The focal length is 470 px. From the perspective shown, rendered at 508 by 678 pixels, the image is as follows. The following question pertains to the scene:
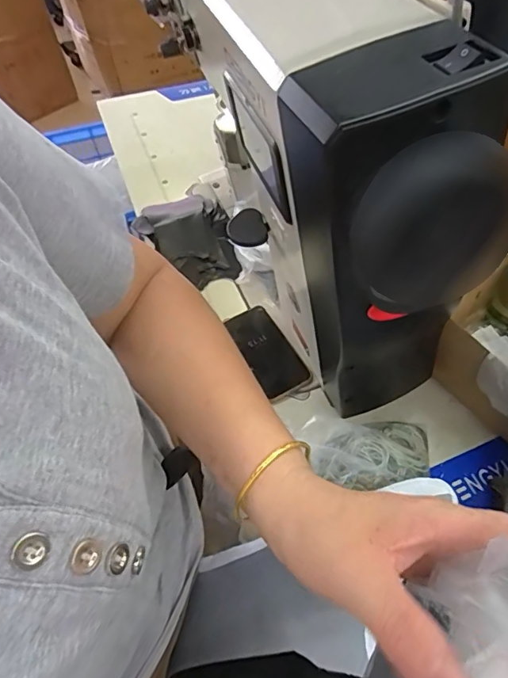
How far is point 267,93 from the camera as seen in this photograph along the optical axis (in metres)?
0.318

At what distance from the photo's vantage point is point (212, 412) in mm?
292

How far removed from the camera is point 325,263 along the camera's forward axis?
399 millimetres

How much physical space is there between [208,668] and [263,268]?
1.680 ft

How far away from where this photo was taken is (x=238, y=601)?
43.5 cm

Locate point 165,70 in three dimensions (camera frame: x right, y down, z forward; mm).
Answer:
(-425, -1322, 2325)

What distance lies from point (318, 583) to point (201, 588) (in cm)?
29.4

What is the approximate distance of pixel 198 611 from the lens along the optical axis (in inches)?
17.31

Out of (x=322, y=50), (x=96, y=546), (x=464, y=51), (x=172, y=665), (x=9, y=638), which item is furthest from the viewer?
(x=172, y=665)

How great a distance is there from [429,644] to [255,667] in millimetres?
289

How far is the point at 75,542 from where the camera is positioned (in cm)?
18.7

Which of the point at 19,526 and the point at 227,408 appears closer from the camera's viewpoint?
the point at 19,526

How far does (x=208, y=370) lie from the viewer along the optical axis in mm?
308

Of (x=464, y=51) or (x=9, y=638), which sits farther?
(x=464, y=51)

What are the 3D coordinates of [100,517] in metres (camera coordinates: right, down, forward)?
(-0.061, 0.072, 0.197)

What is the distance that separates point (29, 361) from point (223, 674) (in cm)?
35.7

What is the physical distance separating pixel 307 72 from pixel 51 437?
0.815 feet

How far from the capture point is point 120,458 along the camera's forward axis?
213mm

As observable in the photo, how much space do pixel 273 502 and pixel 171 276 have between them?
18.9cm

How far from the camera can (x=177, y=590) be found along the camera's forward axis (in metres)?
0.384

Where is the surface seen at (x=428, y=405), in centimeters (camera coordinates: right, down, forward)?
(23.4, 9.0, 60.2)

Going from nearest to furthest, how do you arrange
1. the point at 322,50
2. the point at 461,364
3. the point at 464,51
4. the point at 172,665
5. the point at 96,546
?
the point at 96,546 → the point at 464,51 → the point at 322,50 → the point at 172,665 → the point at 461,364

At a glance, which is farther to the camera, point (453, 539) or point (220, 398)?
point (220, 398)
